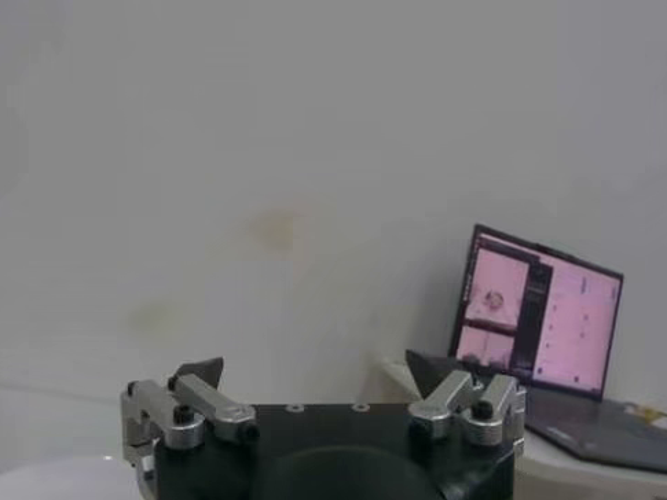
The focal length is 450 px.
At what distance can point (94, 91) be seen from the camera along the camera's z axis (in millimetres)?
644

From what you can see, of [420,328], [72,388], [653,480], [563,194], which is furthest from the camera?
[563,194]

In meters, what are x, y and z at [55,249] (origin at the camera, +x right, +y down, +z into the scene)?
(-0.408, -0.001, 0.631)

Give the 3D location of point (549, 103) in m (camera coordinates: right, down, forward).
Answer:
(0.407, -0.277, 0.895)

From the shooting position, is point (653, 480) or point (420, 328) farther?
point (420, 328)

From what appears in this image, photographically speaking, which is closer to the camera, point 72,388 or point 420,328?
point 72,388

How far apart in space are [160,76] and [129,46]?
6.0 cm

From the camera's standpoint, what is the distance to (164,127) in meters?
0.68

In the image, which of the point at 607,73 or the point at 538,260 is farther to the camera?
the point at 607,73

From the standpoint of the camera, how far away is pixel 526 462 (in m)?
0.49

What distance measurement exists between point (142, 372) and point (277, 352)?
0.699 feet

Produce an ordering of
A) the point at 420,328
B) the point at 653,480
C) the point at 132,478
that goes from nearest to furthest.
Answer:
the point at 132,478 < the point at 653,480 < the point at 420,328

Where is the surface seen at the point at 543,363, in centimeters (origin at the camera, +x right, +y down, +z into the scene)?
(36.9, 20.1, 82.4)

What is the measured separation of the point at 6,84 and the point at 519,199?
871 millimetres

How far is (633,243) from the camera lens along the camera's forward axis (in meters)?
0.98

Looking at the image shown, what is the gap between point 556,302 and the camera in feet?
2.76

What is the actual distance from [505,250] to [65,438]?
71.5 cm

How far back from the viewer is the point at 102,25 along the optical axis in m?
0.65

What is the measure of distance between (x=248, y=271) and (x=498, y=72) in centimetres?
58.2

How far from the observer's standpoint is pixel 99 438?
1.776 feet

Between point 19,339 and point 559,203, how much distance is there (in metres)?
0.96

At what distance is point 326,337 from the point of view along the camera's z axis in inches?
30.25

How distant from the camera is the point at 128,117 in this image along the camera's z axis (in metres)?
0.66
